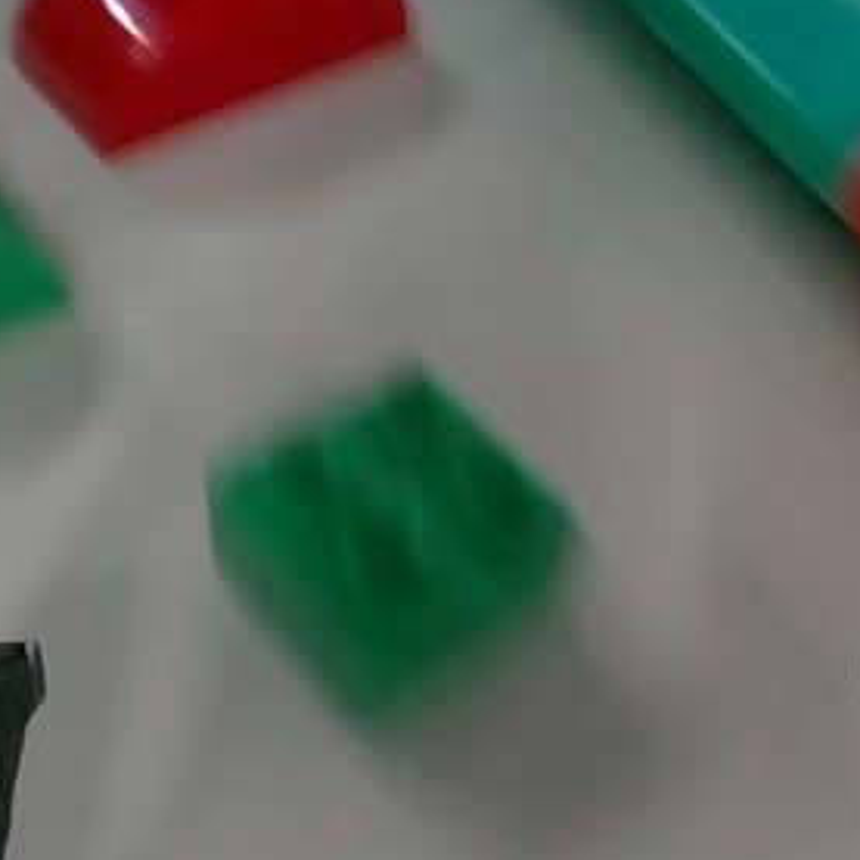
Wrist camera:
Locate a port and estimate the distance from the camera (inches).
Not in this picture
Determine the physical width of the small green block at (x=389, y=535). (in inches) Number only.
1.4
